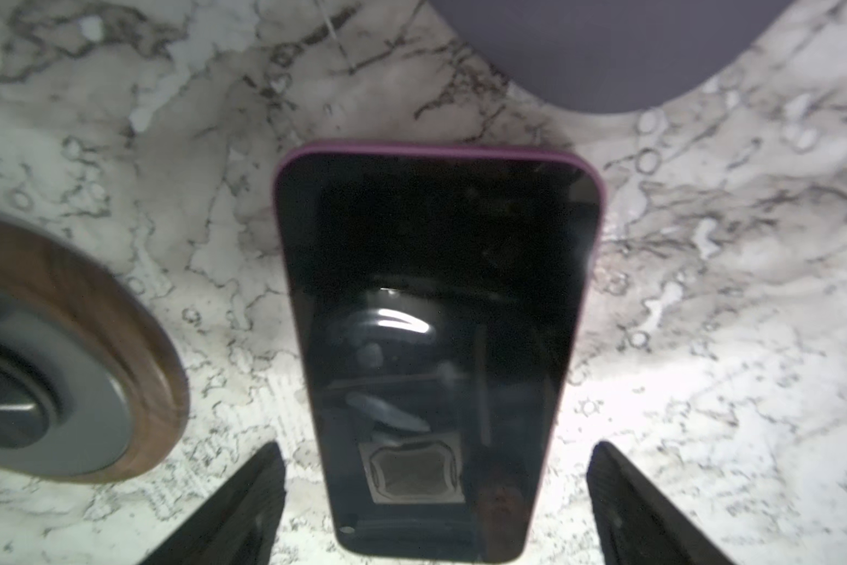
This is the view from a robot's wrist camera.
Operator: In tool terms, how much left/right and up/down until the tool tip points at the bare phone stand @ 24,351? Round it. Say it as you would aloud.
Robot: eleven centimetres to the left / two centimetres up
